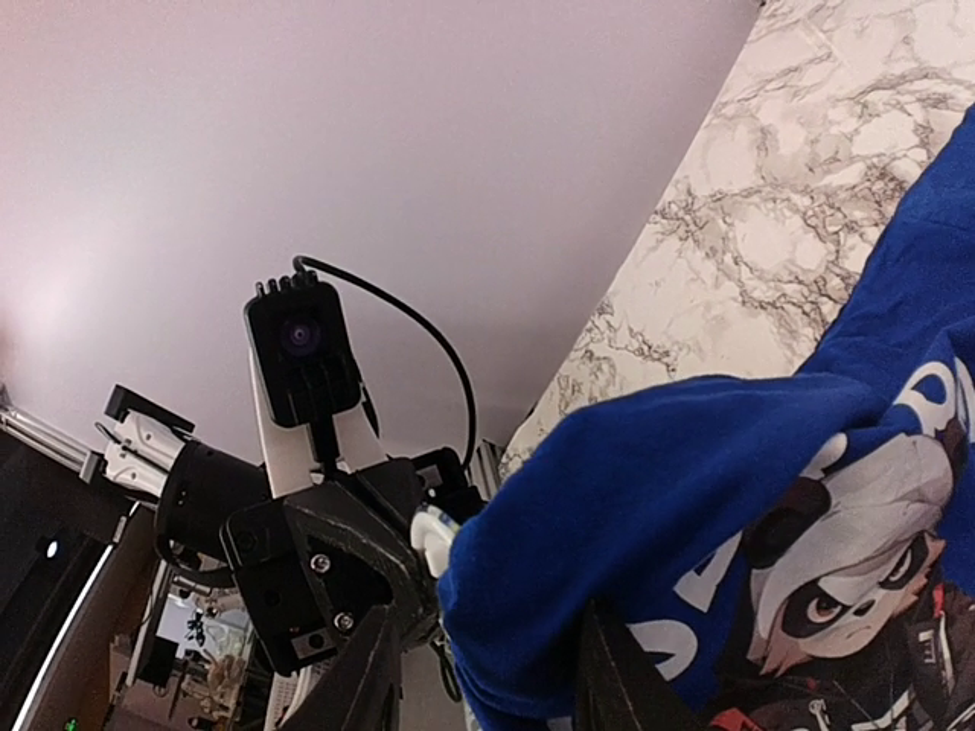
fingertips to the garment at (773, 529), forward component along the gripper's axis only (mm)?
14 mm
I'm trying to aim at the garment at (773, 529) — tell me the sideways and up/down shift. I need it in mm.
67 mm to the right / 8 mm up
